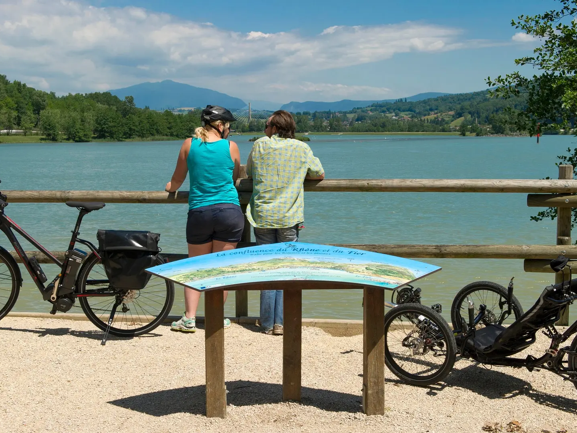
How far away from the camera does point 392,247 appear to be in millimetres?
6090

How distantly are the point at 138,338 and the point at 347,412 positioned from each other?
7.66 ft

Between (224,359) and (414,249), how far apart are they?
214cm

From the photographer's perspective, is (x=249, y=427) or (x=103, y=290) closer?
(x=249, y=427)

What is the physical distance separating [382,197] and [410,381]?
2654cm

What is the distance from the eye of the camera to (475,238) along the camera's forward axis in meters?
19.4

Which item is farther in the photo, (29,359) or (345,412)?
(29,359)

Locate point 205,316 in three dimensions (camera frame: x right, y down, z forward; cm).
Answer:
(-49, 59, 397)

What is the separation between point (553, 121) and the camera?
9.02 metres

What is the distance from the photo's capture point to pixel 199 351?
5.48m

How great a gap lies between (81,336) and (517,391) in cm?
358

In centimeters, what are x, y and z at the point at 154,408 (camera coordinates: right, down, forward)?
(-85, 122, 425)

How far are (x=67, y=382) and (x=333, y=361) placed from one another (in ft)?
6.51

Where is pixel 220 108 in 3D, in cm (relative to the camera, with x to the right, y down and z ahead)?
(-56, -89, 554)

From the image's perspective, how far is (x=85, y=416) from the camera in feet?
13.5

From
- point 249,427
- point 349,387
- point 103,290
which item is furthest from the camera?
point 103,290

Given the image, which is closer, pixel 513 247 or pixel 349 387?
pixel 349 387

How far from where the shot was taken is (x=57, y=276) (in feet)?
19.1

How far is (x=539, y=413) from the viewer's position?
4248mm

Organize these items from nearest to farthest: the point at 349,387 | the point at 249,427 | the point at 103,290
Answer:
1. the point at 249,427
2. the point at 349,387
3. the point at 103,290

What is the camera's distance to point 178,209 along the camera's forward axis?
25255mm

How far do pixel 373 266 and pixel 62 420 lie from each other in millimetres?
2086

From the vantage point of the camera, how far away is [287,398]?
14.3 ft
